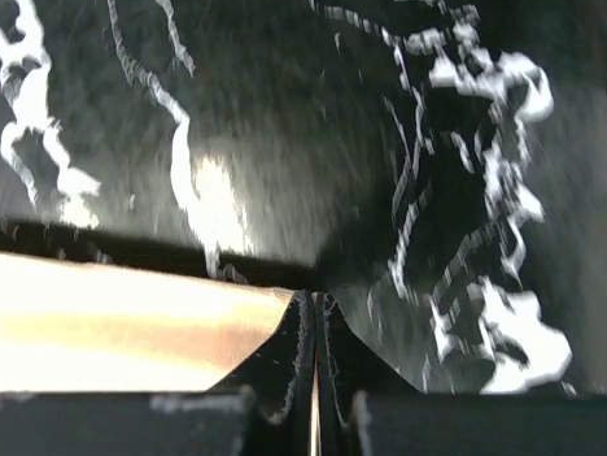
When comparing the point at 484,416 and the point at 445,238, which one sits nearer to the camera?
the point at 484,416

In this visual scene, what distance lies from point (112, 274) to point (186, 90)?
0.215 feet

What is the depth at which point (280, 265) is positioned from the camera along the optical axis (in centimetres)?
16.0

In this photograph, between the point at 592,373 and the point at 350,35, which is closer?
the point at 350,35

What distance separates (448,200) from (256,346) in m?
0.08

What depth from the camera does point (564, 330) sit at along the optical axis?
151 millimetres

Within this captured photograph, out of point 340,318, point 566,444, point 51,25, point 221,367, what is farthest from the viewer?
point 221,367

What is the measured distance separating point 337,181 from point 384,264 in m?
0.03

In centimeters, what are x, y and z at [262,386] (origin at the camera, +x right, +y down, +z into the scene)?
(-0.7, 2.6, 8.2)

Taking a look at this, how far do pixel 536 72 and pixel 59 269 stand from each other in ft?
0.51

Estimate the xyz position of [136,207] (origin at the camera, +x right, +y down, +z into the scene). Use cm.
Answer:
(-5.2, -0.6, 16.1)

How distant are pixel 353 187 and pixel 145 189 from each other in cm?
6.4

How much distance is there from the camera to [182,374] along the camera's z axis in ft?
0.56

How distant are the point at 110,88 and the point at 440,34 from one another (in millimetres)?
93

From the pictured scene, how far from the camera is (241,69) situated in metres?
0.14

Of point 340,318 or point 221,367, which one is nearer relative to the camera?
point 340,318

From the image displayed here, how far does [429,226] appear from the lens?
5.79 inches

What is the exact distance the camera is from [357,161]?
0.472ft

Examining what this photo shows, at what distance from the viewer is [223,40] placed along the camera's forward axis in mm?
138

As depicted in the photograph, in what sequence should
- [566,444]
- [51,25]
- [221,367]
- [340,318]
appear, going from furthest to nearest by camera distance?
[221,367] → [51,25] → [340,318] → [566,444]

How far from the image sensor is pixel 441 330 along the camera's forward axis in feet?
0.52

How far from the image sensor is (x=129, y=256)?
168mm

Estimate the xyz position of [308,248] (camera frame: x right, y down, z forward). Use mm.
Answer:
(1, 6, 156)
